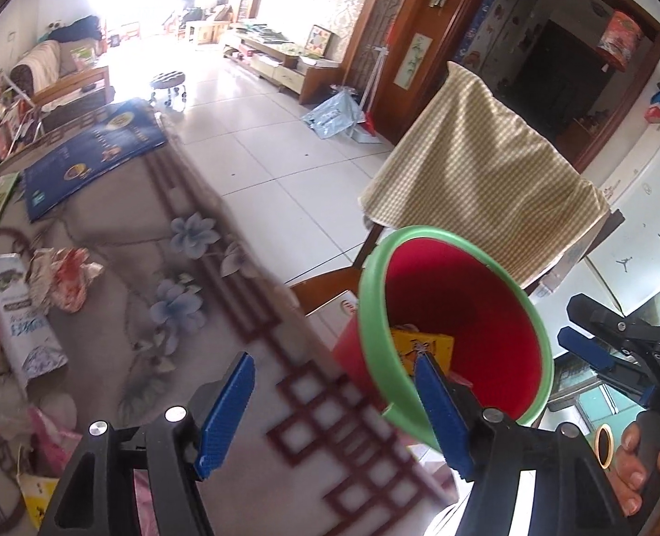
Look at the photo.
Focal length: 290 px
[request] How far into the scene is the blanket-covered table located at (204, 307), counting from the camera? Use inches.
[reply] It's roughly 10 inches from the lens.
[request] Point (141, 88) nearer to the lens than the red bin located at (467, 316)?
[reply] No.
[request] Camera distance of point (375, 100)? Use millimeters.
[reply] Its depth is about 1908 millimeters.
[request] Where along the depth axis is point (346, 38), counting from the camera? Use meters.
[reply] Approximately 1.93 meters.
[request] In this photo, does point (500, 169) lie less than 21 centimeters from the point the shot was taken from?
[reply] No.
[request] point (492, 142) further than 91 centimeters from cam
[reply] No.
